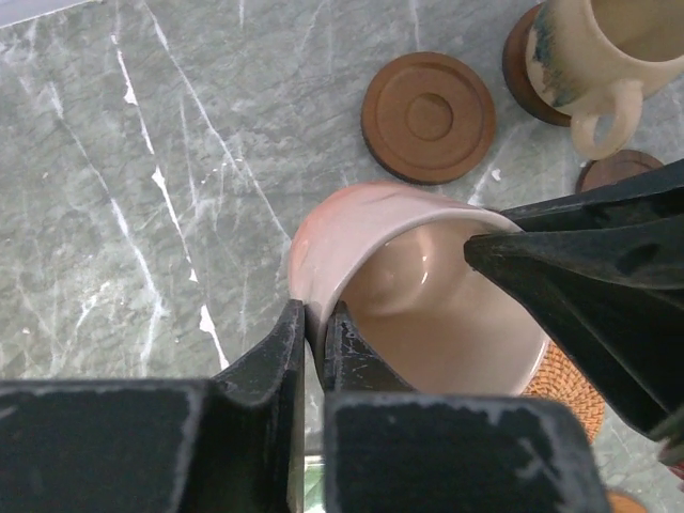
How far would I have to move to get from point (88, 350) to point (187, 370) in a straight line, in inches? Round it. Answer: Roughly 3 in.
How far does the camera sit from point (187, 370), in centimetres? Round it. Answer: Roughly 32 cm.
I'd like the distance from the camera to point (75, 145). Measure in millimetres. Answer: Roughly 332 mm.
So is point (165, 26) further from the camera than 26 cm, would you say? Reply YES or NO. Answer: YES.
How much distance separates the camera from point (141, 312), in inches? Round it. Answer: Roughly 13 in.
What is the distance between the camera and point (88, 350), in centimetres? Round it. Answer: Roughly 32 cm.
